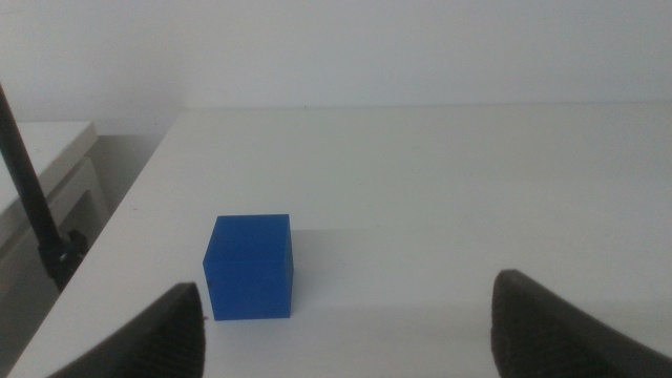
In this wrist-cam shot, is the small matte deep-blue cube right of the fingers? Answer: No.
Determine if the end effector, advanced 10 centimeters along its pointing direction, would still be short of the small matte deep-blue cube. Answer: Yes.
